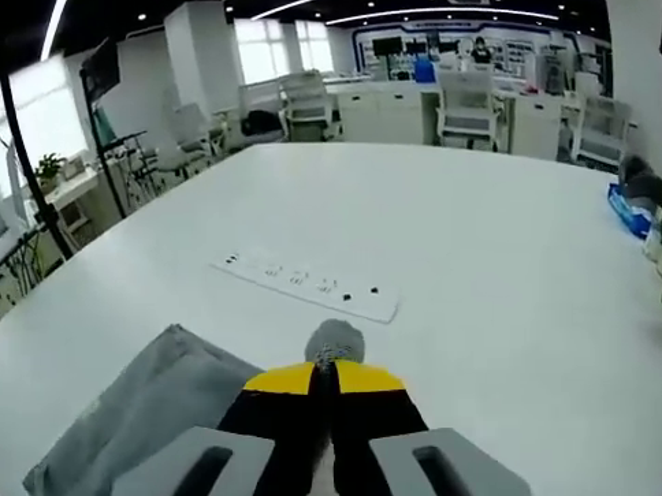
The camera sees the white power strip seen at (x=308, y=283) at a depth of 369 millimetres.
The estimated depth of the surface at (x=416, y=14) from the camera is 5059 millimetres.
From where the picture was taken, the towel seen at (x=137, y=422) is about 209 millimetres away.
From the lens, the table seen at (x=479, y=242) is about 383 millimetres away.
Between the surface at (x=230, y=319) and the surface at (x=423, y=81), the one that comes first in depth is the surface at (x=230, y=319).
